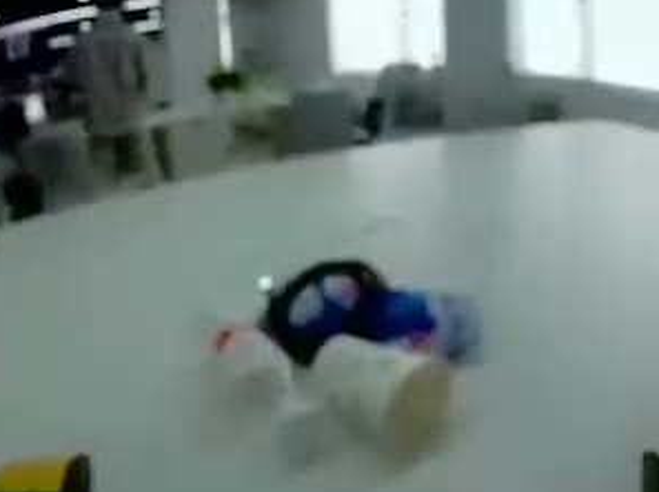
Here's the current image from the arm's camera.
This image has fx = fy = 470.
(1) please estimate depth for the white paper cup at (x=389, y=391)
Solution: 29 cm.
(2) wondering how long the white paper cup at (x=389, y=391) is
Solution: 10 cm.
